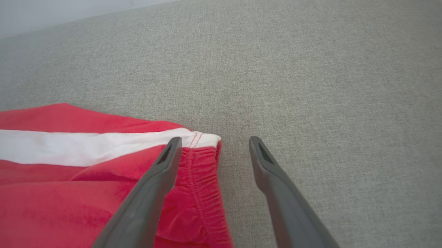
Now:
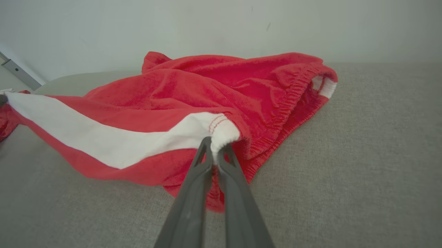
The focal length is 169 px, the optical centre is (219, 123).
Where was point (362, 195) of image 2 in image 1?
[230, 90]
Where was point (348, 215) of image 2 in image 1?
[220, 105]
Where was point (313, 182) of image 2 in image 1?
[197, 90]
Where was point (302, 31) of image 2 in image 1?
out of view
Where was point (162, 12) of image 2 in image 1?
out of view
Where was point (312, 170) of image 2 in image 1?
[197, 82]
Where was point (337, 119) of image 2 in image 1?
[220, 39]
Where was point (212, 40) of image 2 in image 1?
out of view
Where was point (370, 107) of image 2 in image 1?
[247, 26]
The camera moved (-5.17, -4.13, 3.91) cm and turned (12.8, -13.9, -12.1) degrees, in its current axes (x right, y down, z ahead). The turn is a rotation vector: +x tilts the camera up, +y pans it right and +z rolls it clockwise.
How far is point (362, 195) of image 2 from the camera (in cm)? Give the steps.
In image 1: (230, 90)
Lens distortion: too large to triangulate
Depth: about 11.9 cm
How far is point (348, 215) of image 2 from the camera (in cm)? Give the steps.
In image 1: (220, 105)
Lens distortion: too large to triangulate
Depth: about 11.3 cm
